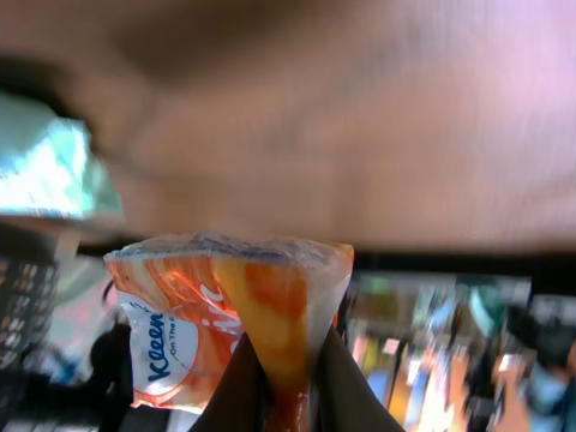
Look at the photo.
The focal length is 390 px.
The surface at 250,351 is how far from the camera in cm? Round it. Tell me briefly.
The camera is 8 cm from the surface at 250,351.

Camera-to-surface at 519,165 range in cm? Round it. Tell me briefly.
Its depth is about 13 cm.

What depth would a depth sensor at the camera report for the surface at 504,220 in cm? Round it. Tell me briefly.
Maybe 18 cm.

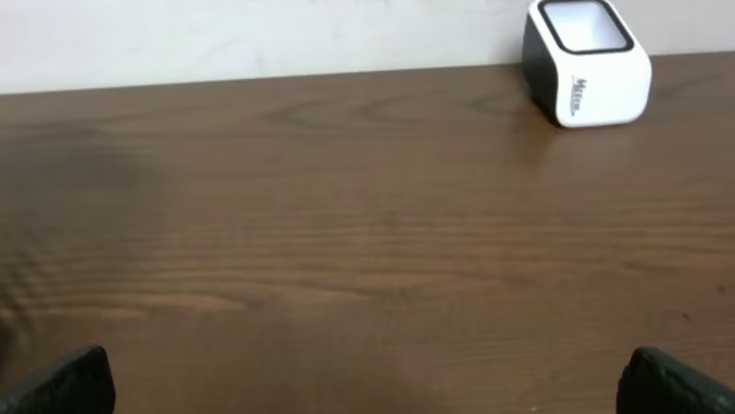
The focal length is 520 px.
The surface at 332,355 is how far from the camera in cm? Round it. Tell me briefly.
The camera is 29 cm from the surface at 332,355.

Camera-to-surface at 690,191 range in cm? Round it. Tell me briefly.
Its depth is about 40 cm.

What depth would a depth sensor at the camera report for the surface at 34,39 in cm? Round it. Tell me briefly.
Maybe 53 cm.

